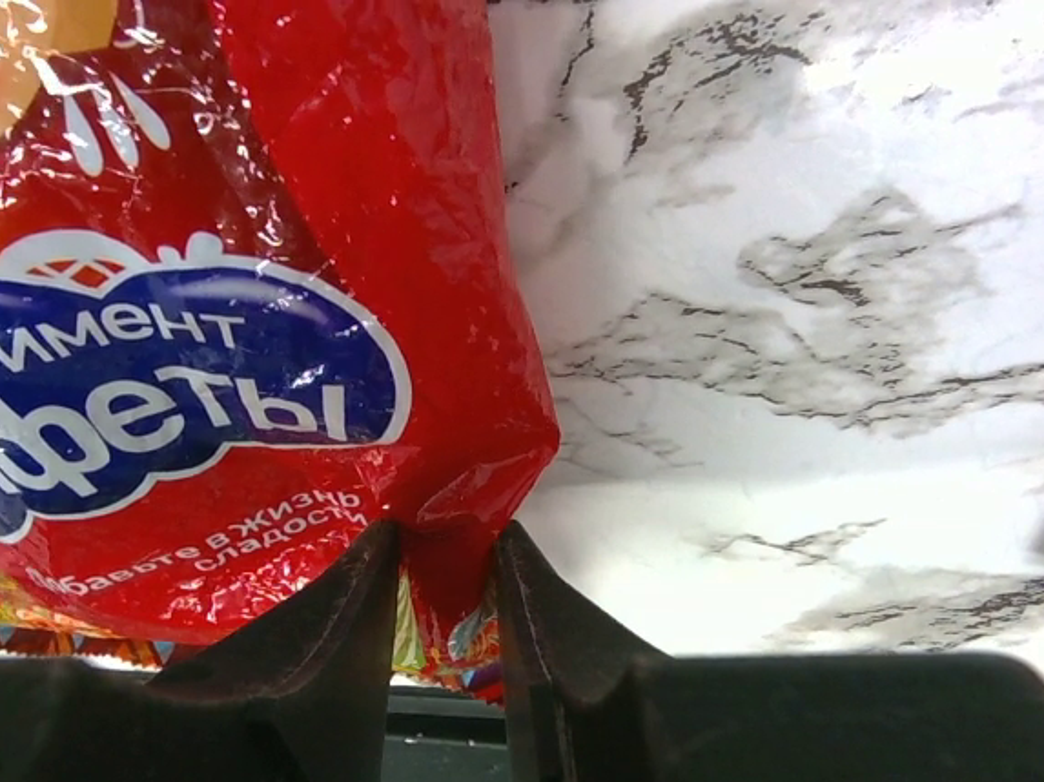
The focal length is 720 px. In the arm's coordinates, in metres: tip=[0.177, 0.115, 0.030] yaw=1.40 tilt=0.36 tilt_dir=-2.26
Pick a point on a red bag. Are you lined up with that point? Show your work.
Red bag: pixel (208, 329)
Going straight down, the gripper lands at: (445, 536)
Error right in the picture ≈ -0.030 m
Error up in the picture ≈ 0.055 m
Picture right, in the arm's axes = (cos(yaw), sin(yaw)) = (cos(1.40), sin(1.40)) = (0.170, 0.985)
Picture up, in the arm's axes = (-sin(yaw), cos(yaw)) = (-0.985, 0.170)
Move = error right × picture right + error up × picture up = -0.030 × (0.170, 0.985) + 0.055 × (-0.985, 0.170) = (-0.059, -0.020) m
New position = tip + move = (0.177, 0.115) + (-0.059, -0.020) = (0.118, 0.095) m
Length of the move = √((-0.059)² + (-0.020)²) = 0.062 m
Lined up (within 0.02 m)? 0.062 ≥ 0.02, so no
